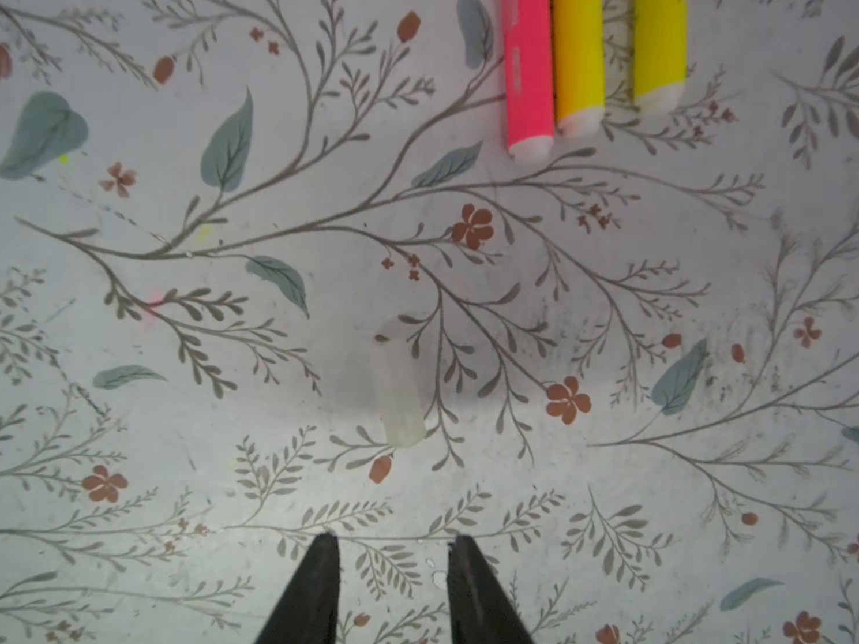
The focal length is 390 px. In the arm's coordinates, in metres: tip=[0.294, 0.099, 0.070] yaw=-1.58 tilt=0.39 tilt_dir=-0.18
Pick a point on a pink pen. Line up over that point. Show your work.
Pink pen: at (534, 49)
Spot straight below the gripper: (379, 461)
Error right in the image ≈ 0.052 m
Error up in the image ≈ 0.136 m
Image right, in the arm's axes = (cos(yaw), sin(yaw)) = (cos(-1.58), sin(-1.58)) = (-0.009, -1.000)
Image up, in the arm's axes = (-sin(yaw), cos(yaw)) = (1.000, -0.009)
Move = error right × image right + error up × image up = 0.052 × (-0.009, -1.000) + 0.136 × (1.000, -0.009) = (0.136, -0.053) m
Target = tip + move = (0.294, 0.099) + (0.136, -0.053) = (0.430, 0.046) m
Distance to move = √(0.136² + (-0.053)²) = 0.146 m
Lined up before the move (within 0.02 m)? 0.146 ≥ 0.02, so no
